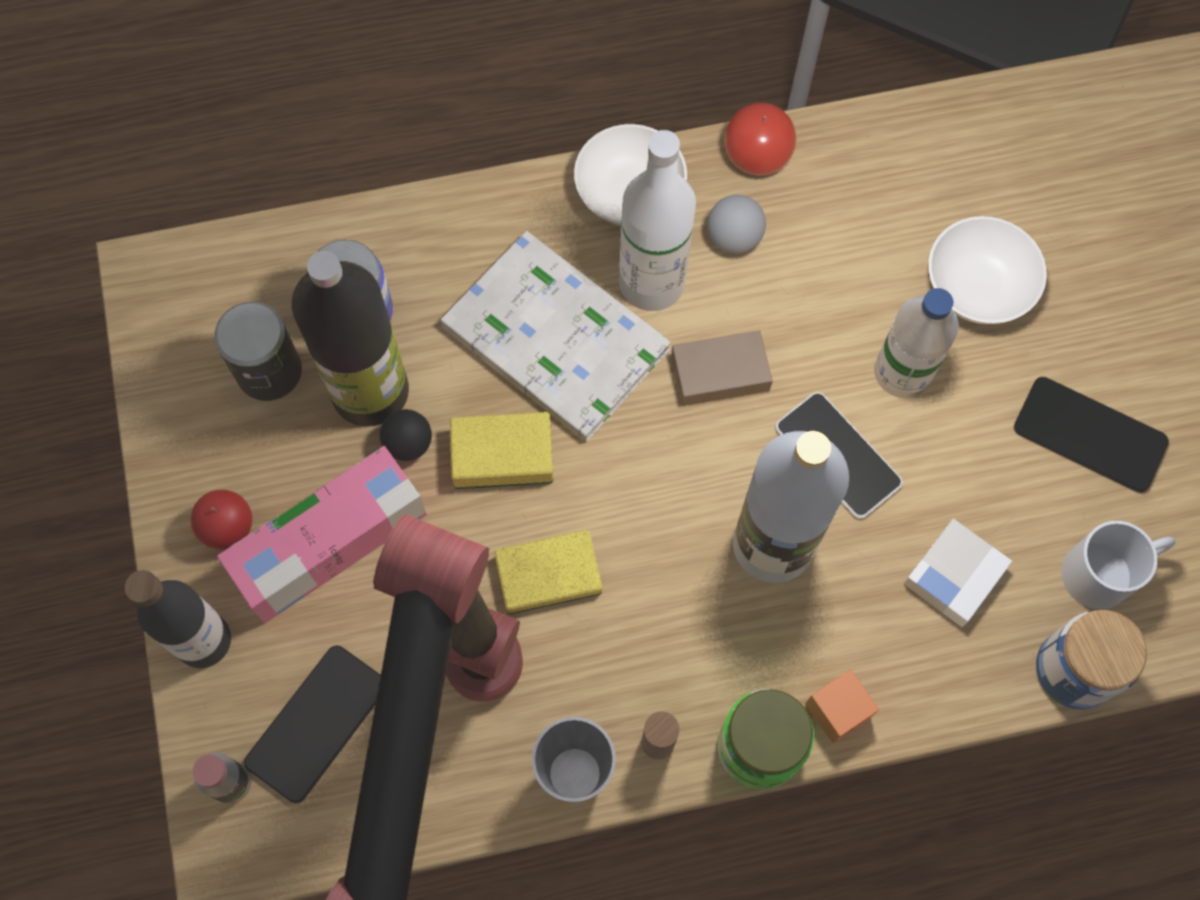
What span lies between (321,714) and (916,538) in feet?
2.161

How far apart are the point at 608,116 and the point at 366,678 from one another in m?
1.366

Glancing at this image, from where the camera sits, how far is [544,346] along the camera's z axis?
1.683m

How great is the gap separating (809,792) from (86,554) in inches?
46.26

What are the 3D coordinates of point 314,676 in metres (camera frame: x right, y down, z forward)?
(-0.297, 0.236, 1.573)

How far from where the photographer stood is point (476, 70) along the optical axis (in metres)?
2.665

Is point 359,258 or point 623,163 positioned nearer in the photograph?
point 359,258

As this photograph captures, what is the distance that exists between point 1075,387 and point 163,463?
1016 mm

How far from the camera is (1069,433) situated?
1.668 meters

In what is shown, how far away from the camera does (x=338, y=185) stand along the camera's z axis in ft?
8.489

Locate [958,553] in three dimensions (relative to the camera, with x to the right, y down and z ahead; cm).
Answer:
(38.0, 11.0, 160.1)

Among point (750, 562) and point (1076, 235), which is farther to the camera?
point (1076, 235)

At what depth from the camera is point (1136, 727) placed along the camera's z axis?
7.507 feet

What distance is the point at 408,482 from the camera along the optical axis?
5.183 feet

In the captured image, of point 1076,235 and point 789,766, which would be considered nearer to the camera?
point 789,766

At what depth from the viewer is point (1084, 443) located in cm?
166.4

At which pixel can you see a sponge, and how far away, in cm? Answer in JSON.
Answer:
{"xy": [501, 450], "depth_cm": 162.5}

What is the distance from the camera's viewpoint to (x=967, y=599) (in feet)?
5.197
